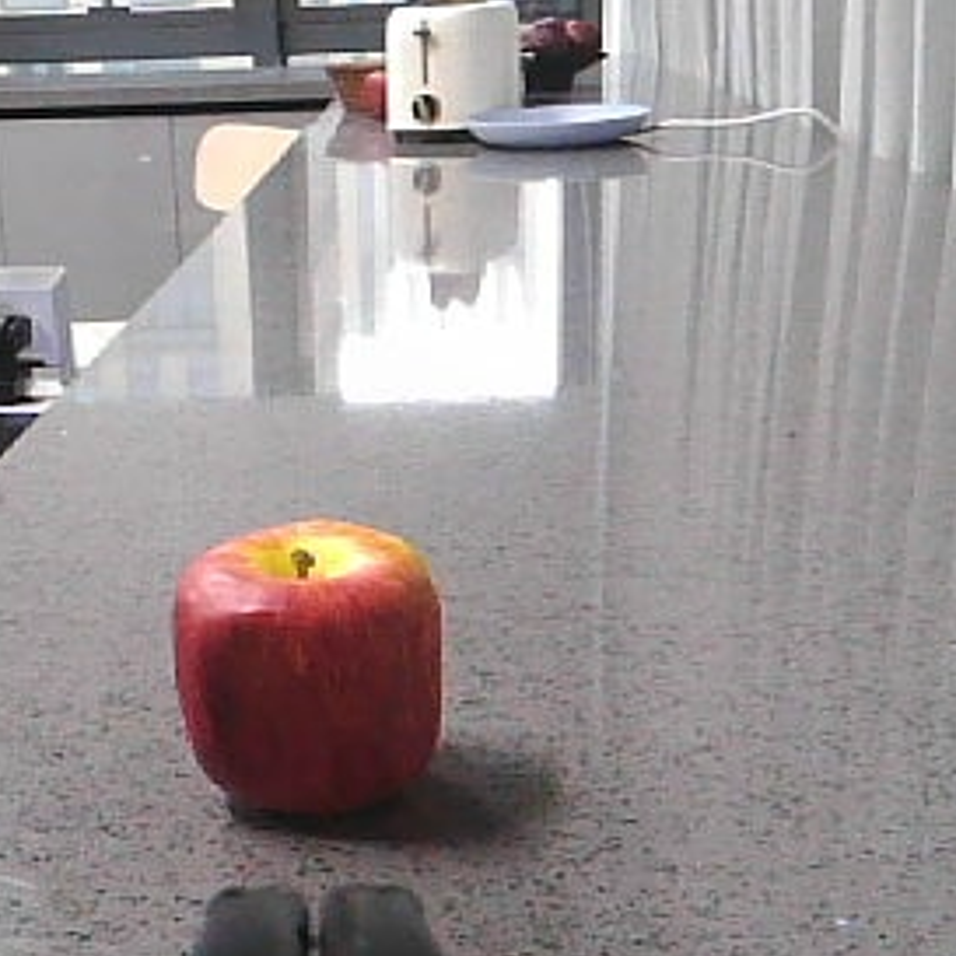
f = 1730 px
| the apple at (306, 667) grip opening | 7 cm. |
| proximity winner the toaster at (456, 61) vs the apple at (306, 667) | The apple. |
